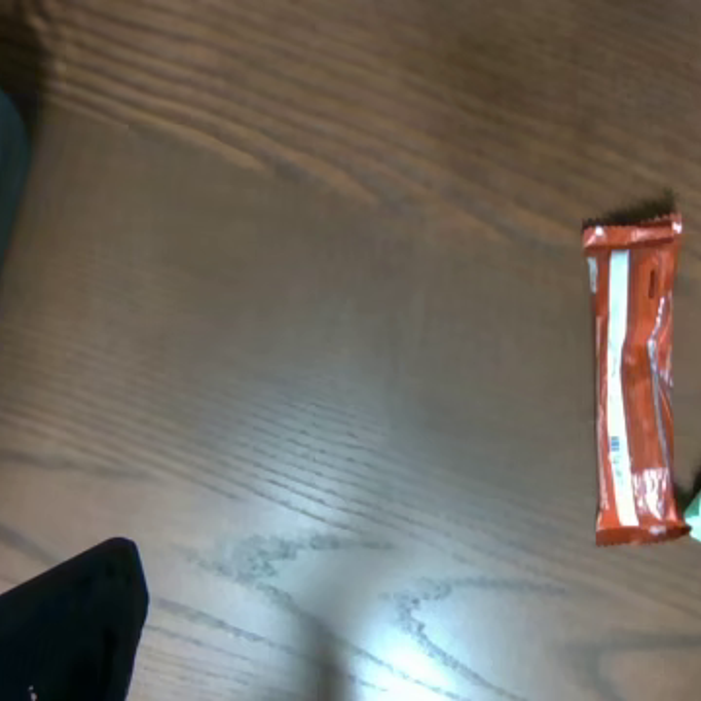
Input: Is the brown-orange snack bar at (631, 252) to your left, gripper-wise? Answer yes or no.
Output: no
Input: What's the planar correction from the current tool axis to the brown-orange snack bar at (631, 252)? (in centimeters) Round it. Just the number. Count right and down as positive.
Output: [10, 3]
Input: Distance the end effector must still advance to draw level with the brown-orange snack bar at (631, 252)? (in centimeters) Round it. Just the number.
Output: 26
